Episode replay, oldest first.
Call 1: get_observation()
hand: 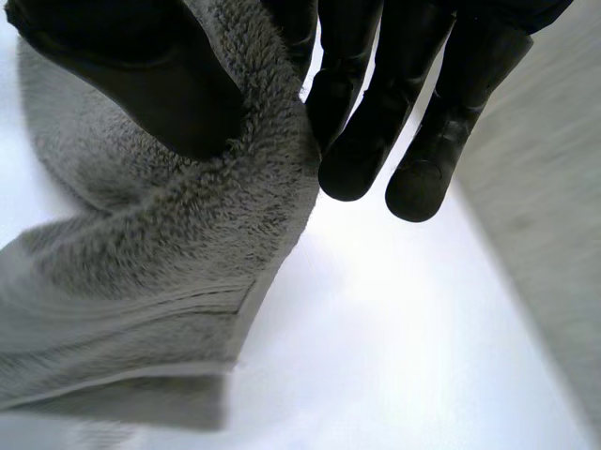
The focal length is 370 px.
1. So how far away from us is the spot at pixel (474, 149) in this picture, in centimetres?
70.5 centimetres
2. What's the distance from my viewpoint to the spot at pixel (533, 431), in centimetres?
50.5 centimetres
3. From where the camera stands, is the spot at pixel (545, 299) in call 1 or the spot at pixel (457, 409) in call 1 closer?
the spot at pixel (457, 409) in call 1
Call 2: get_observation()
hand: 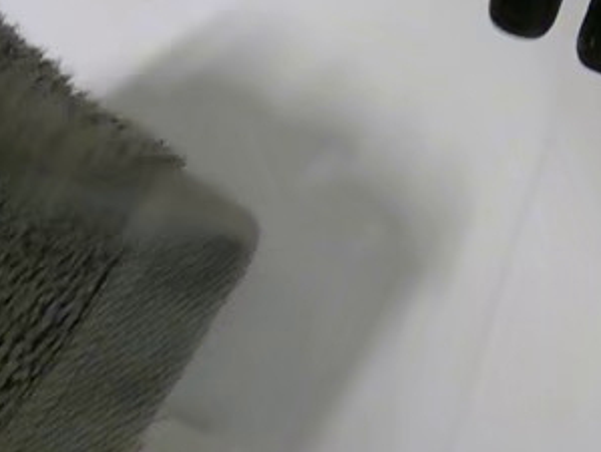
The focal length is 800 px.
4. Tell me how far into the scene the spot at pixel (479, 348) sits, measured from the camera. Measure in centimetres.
22.6 centimetres
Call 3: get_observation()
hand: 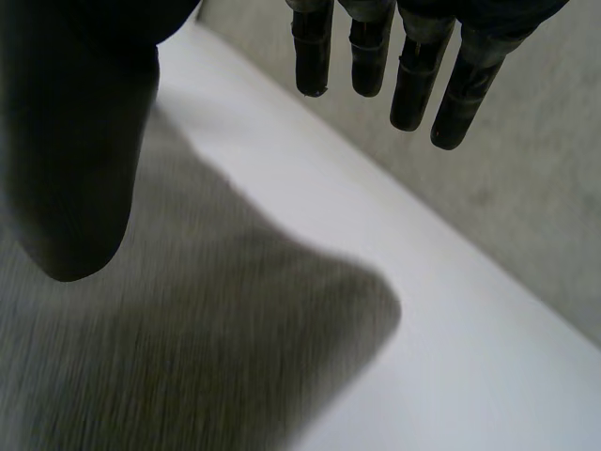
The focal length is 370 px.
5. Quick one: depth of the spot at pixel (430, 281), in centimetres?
45.1 centimetres
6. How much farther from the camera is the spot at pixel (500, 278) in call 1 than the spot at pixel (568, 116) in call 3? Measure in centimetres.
11.8 centimetres
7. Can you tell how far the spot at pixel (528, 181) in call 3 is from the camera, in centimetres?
57.8 centimetres
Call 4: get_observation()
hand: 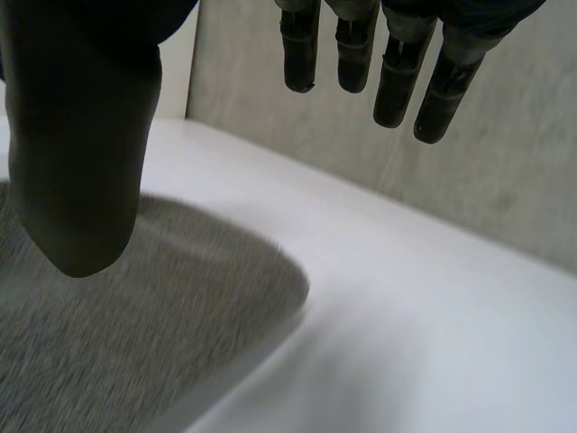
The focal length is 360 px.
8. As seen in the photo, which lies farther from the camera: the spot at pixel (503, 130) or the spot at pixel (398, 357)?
the spot at pixel (503, 130)
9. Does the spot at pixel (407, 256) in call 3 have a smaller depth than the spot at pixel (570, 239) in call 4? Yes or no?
yes
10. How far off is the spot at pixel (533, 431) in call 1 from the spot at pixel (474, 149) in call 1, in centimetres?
47.3 centimetres
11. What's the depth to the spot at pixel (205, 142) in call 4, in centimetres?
78.7 centimetres
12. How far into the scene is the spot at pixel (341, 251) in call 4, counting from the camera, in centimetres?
46.4 centimetres
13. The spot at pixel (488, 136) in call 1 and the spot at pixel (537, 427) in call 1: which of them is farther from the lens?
the spot at pixel (488, 136) in call 1
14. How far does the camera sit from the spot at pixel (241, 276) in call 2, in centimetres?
19.0 centimetres
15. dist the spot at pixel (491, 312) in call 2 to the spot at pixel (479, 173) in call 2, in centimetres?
6.4 centimetres
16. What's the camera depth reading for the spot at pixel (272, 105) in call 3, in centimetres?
68.3 centimetres
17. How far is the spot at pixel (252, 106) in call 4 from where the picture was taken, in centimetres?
85.1 centimetres
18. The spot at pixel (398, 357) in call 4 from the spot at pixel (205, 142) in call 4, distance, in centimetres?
61.9 centimetres
